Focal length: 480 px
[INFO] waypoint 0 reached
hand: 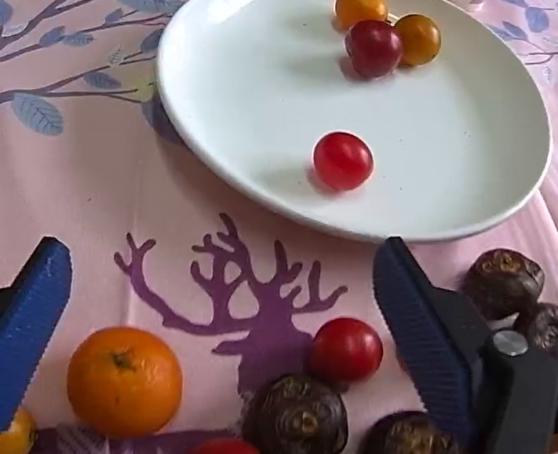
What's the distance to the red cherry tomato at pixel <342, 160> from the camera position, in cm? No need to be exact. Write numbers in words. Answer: Twenty-four centimetres
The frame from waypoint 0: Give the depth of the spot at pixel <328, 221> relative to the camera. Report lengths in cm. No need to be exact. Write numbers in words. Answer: Twenty-one centimetres
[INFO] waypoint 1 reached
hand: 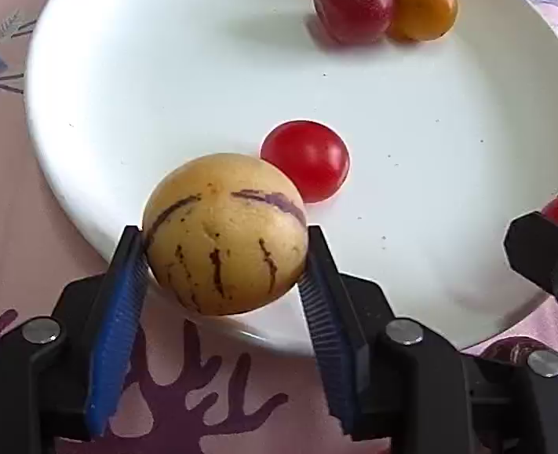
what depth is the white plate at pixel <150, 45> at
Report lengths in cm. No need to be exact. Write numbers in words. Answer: Twenty centimetres
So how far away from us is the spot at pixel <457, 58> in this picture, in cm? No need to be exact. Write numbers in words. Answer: Twenty-three centimetres
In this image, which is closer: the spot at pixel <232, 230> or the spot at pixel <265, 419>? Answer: The spot at pixel <232, 230>
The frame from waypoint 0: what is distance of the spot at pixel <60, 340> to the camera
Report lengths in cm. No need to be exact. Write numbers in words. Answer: Twenty centimetres
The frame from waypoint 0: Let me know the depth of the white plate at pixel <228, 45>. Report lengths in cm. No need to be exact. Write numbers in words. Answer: Thirty-one centimetres
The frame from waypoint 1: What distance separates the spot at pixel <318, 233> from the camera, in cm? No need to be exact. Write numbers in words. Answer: Eleven centimetres
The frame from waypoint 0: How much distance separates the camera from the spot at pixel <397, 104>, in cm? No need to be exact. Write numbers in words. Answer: Thirty-one centimetres
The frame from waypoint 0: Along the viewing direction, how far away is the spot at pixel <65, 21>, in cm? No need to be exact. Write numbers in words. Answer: Thirty-two centimetres
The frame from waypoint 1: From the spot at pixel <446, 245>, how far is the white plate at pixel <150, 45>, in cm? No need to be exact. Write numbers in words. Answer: Fifteen centimetres
